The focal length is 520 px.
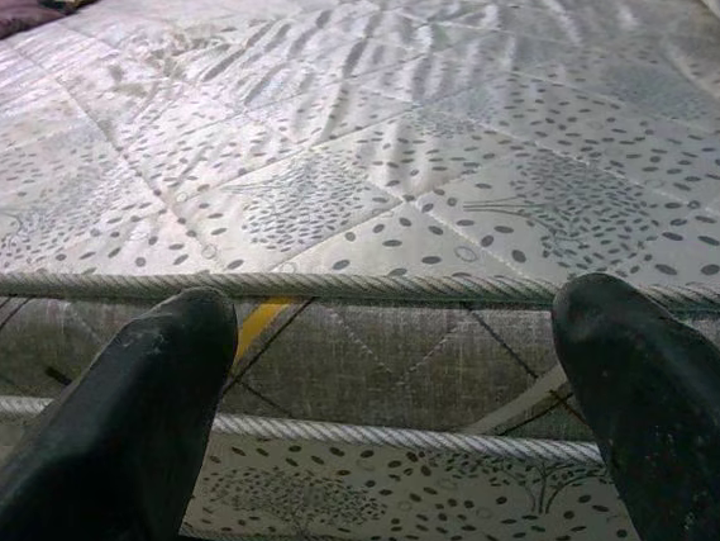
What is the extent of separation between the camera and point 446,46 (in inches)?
19.56

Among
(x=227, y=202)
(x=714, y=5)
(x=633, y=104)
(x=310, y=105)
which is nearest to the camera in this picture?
(x=227, y=202)

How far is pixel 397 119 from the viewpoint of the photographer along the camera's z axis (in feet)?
1.205

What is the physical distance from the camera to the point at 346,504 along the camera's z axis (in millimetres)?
286

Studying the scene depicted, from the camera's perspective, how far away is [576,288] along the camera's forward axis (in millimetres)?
98

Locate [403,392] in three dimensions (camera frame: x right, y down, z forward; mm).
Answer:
(19, 54, 228)

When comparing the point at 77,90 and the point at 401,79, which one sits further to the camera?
the point at 77,90

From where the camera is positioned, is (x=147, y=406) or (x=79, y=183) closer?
(x=147, y=406)

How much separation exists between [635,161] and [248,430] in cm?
25.3

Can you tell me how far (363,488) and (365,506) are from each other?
21 millimetres

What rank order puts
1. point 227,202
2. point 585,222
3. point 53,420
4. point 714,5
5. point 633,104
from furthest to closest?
point 714,5 → point 633,104 → point 227,202 → point 585,222 → point 53,420

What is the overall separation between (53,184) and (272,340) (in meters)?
0.226

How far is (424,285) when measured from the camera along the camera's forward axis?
0.722 feet

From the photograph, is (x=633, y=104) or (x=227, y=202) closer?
(x=227, y=202)

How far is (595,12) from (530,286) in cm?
46.4

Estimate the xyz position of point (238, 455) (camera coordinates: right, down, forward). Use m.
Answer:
(-0.064, 0.097, 0.269)

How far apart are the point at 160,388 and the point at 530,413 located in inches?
7.35

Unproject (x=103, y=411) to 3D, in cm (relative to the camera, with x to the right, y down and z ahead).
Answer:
(-3.0, 1.6, 6.0)

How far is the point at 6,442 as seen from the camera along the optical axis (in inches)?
11.77

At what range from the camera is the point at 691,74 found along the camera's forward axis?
0.385 m

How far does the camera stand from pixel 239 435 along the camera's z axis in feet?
0.823

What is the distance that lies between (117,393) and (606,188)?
0.263 meters

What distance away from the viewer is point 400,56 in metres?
0.486
